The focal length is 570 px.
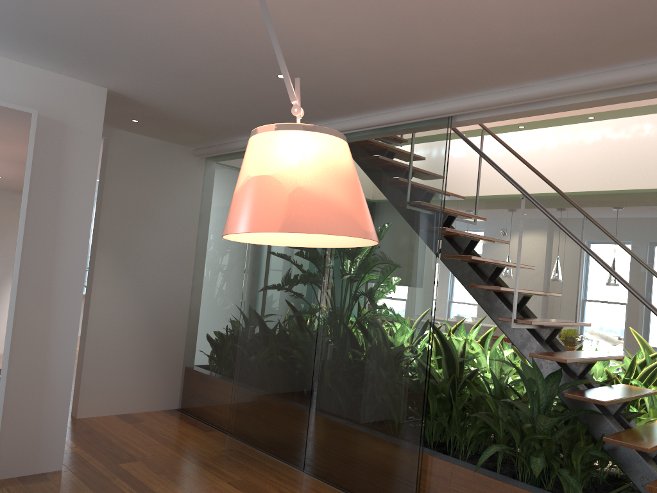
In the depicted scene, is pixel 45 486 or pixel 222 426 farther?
pixel 222 426

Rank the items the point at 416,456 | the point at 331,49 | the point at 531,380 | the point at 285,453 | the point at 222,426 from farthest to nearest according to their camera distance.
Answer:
the point at 222,426 → the point at 285,453 → the point at 531,380 → the point at 416,456 → the point at 331,49

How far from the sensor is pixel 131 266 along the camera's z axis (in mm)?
4780

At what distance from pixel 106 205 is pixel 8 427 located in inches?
76.8

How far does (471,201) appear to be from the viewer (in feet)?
19.6

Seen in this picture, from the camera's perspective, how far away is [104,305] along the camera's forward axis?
4636 millimetres

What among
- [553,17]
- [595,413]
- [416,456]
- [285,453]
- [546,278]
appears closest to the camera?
[553,17]

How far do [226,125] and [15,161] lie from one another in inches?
59.5

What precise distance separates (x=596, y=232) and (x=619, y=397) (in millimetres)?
2480

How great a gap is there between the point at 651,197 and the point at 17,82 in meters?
4.70

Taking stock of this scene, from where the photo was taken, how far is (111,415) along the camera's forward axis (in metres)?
4.69

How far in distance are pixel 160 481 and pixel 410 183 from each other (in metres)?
2.32

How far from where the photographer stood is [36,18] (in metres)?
2.58

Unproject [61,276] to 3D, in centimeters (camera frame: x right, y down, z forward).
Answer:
(-159, 18, 340)

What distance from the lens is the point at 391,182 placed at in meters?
3.50

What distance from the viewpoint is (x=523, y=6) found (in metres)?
2.04

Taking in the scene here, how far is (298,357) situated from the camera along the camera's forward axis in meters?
3.95

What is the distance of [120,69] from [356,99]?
1.33 meters

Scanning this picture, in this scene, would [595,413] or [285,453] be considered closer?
[595,413]

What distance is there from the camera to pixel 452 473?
306 cm

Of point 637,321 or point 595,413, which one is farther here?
point 637,321

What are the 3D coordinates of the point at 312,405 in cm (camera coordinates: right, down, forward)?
(-10, 106, 379)

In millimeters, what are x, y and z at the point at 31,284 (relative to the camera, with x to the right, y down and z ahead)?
(-1716, 217, 3283)
